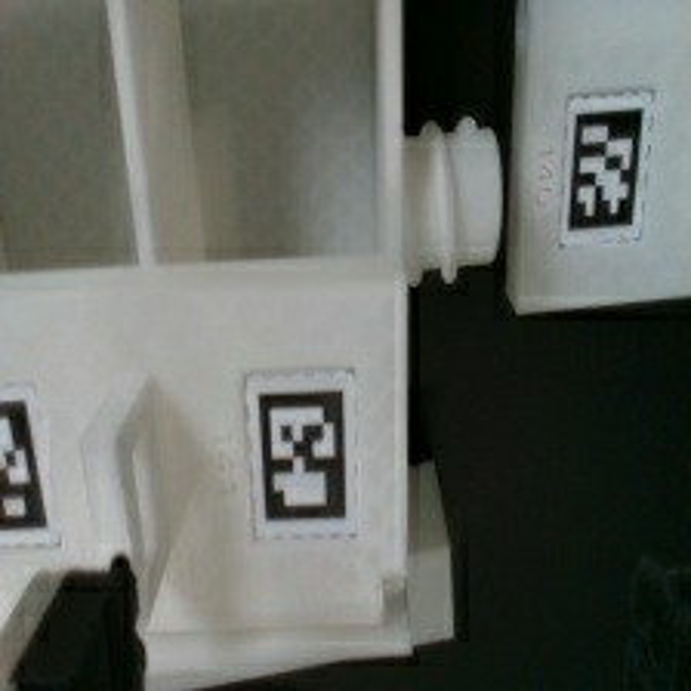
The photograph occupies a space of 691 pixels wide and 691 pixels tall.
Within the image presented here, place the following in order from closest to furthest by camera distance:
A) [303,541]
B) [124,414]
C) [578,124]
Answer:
[124,414], [303,541], [578,124]

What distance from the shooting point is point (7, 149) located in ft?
0.505

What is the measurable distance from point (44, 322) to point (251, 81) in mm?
70

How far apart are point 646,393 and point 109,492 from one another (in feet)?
0.569

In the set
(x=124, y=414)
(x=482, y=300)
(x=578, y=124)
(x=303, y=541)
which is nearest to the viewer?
(x=124, y=414)

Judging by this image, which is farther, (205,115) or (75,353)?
(205,115)

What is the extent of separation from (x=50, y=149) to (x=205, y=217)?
1.92 inches

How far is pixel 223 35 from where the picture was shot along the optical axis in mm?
147

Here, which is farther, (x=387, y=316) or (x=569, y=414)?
(x=569, y=414)

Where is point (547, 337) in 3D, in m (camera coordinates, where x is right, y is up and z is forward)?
(0.069, 0.000, 0.171)

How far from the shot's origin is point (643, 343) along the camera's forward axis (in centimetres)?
17.2

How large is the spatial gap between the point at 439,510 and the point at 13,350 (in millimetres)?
123

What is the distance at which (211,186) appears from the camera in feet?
0.514

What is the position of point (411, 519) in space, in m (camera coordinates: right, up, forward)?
(0.021, -0.034, 0.163)

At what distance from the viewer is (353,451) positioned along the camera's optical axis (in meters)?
0.116

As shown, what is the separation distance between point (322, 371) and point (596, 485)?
4.95 inches

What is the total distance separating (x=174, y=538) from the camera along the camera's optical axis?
0.121m

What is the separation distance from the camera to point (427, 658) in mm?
200

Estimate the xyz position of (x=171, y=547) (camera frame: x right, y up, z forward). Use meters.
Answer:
(-0.045, -0.029, 0.121)

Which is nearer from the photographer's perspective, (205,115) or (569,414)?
(205,115)

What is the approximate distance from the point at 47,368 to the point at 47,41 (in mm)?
68

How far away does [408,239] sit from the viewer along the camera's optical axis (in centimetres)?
12.3

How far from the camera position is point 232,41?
5.82 inches
